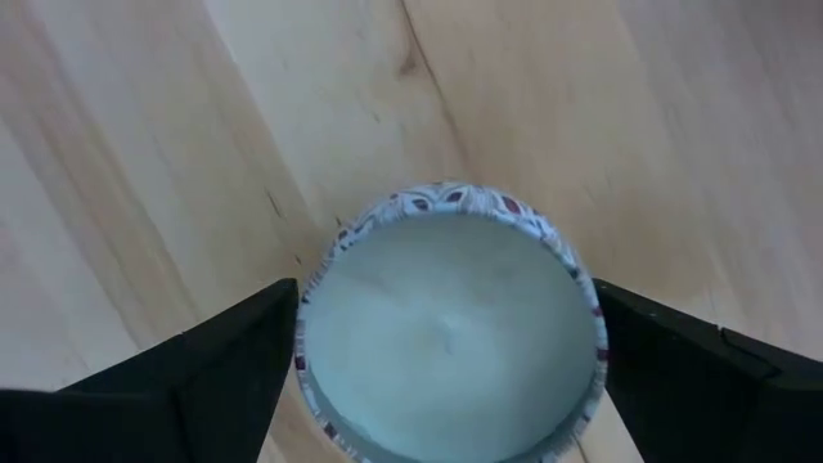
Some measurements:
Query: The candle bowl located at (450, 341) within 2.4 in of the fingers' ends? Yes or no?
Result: Yes.
